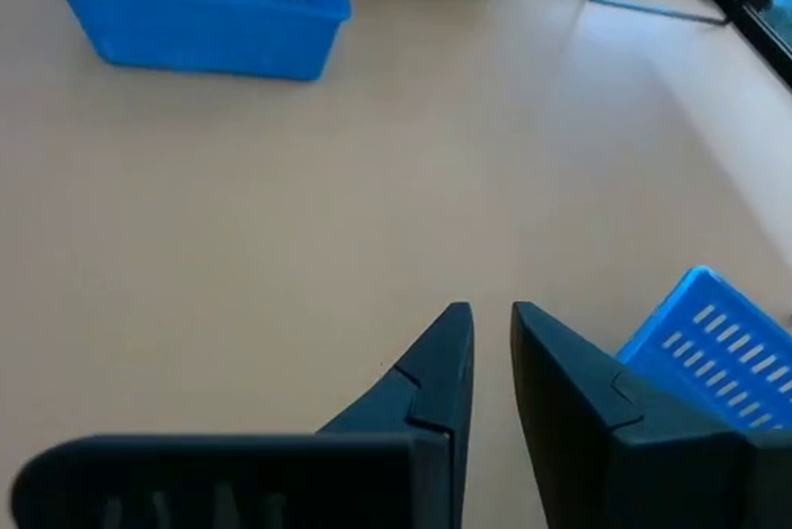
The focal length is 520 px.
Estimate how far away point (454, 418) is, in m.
0.063
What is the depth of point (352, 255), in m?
0.264
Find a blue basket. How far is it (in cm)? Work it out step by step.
Pixel: (201, 18)
Edges: (80, 21), (342, 21)
Size in the image = 342 - 80 = 262 px
Actual size: about 13.8 cm
Depth = focal length * actual size / size in the image = 520 * 13.8 / 262 = 27.4 cm
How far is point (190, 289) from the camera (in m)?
0.228
